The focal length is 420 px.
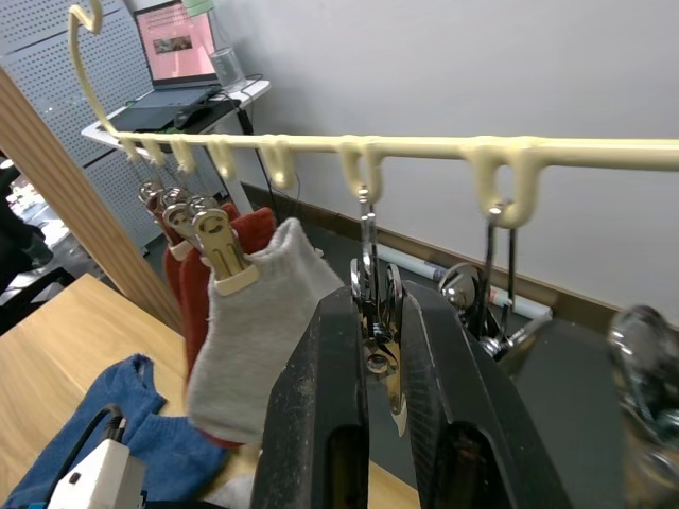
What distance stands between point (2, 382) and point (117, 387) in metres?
0.195

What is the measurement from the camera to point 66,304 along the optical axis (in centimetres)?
57.8

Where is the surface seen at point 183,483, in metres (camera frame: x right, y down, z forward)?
(-0.131, 0.189, 0.340)

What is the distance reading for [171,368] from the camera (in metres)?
0.446

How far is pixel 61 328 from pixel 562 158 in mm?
629

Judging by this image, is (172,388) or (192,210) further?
(172,388)

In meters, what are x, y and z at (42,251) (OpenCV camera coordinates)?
(-0.884, -0.008, 1.215)

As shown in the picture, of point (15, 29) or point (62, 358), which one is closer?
point (62, 358)

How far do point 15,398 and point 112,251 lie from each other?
0.198 metres

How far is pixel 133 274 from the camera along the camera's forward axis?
54.0cm

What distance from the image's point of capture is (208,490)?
343 millimetres

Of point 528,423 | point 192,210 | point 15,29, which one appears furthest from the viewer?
point 15,29

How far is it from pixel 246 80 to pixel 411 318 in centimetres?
125.9

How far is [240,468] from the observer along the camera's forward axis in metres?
0.351

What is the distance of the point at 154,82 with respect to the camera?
1345mm

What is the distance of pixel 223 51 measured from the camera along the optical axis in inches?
44.56

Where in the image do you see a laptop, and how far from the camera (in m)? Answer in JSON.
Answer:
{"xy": [174, 45], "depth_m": 1.230}

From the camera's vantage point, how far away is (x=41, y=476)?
0.362 meters
